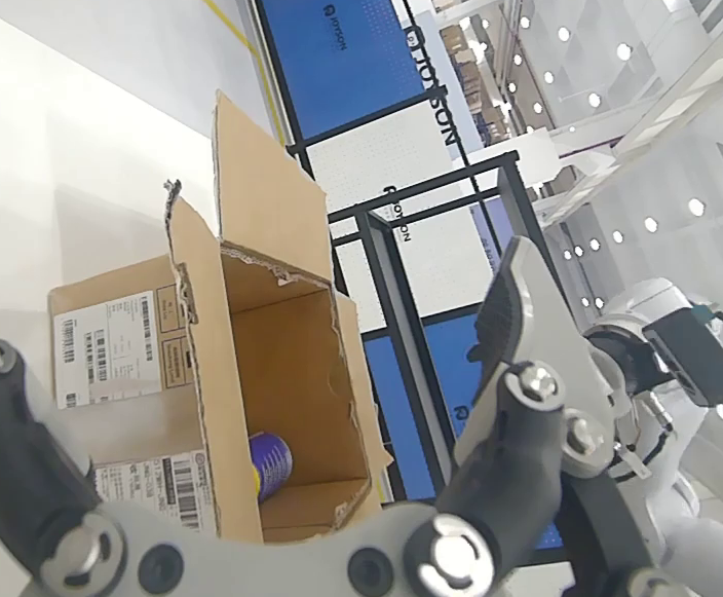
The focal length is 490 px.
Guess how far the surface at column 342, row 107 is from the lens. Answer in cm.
335.4
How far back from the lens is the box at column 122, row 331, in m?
0.331
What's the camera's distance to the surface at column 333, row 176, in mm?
3393
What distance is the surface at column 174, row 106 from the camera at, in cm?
199.2
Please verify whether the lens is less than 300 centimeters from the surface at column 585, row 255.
No
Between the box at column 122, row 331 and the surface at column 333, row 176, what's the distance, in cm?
318.4
